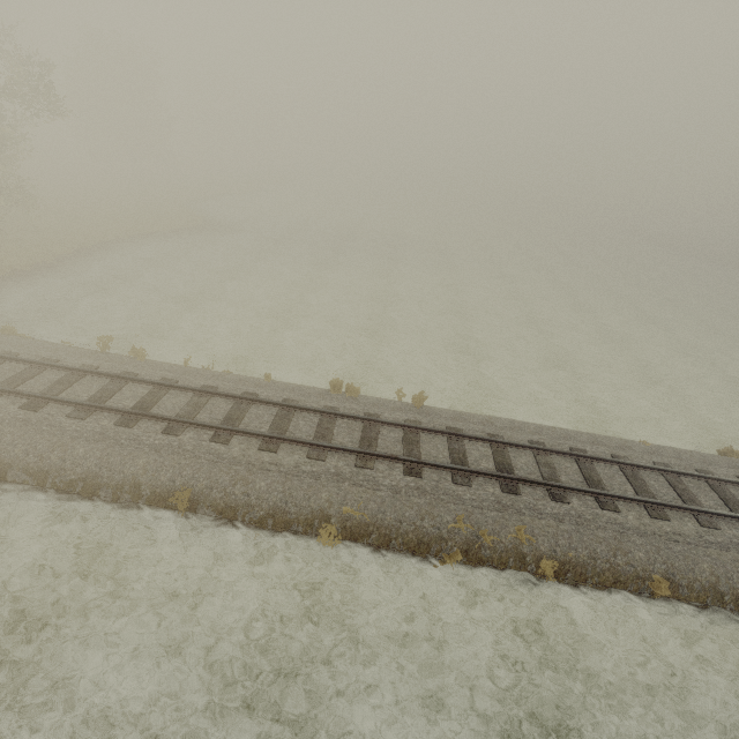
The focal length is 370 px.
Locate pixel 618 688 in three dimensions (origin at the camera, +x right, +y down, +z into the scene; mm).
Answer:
(5364, 6882, 7965)

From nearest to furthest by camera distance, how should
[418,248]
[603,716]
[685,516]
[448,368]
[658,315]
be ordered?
[603,716] < [685,516] < [448,368] < [658,315] < [418,248]

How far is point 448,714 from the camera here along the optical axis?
7.22 meters

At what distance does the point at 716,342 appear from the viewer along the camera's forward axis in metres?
26.8

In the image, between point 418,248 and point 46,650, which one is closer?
point 46,650

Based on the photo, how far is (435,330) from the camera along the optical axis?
22.3m

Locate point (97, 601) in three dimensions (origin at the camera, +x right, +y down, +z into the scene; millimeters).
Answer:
(-5916, 5037, 8039)

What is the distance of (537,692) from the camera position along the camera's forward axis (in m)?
7.72

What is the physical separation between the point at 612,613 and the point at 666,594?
1.34m

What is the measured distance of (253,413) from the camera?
11875 millimetres

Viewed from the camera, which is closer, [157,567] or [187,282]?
[157,567]

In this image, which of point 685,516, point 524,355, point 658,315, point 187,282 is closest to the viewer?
point 685,516

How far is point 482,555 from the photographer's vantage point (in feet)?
30.6

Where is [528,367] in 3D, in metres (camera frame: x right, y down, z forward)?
(8.54, -0.09, 19.88)

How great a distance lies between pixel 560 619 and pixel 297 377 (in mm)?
12114

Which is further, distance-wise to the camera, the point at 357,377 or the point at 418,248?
the point at 418,248

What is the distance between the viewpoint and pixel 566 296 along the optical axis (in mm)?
31359

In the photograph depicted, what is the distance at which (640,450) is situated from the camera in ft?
43.3

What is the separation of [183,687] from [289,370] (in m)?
11.3

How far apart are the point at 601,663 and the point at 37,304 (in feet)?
82.3

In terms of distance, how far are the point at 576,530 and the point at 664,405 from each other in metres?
12.7
